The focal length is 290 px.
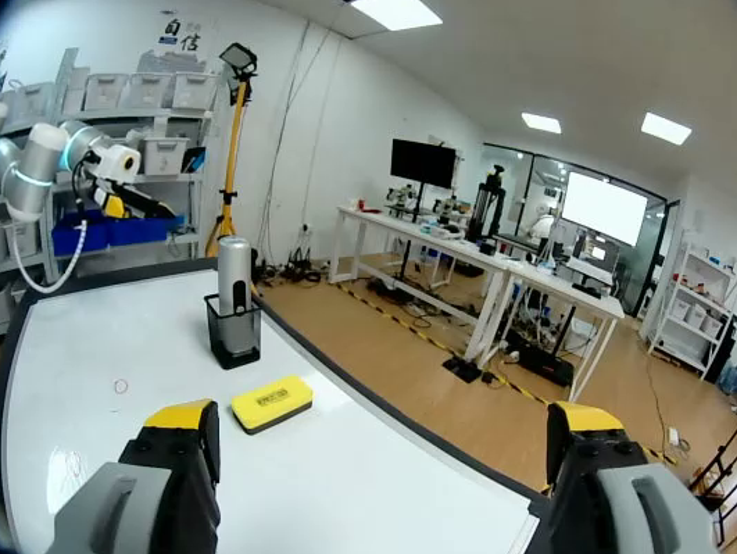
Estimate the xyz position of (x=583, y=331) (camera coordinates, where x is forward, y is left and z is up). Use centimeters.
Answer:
(213.7, -197.7, -49.9)

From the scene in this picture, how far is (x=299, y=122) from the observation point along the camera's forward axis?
2.545m

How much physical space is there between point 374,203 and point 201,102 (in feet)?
8.445

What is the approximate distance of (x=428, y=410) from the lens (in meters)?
1.437

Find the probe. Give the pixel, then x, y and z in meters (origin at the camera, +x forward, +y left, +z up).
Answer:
[235,281], at (0.385, 0.189, -0.005)

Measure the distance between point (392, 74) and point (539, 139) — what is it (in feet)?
10.292

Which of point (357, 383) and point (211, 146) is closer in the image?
point (357, 383)

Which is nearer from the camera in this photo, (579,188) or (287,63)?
(579,188)

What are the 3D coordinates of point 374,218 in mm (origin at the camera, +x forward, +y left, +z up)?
(2377, -44, 479)

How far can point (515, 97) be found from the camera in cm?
310.7

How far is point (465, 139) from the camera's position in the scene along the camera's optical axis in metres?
4.727

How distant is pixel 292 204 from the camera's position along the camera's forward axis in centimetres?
282.1

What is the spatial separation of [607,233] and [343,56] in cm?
305.9

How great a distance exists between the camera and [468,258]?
176.1cm

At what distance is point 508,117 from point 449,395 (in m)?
4.486

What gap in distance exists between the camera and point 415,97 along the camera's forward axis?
3540mm

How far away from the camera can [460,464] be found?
30.9cm

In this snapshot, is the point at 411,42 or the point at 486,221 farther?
the point at 486,221
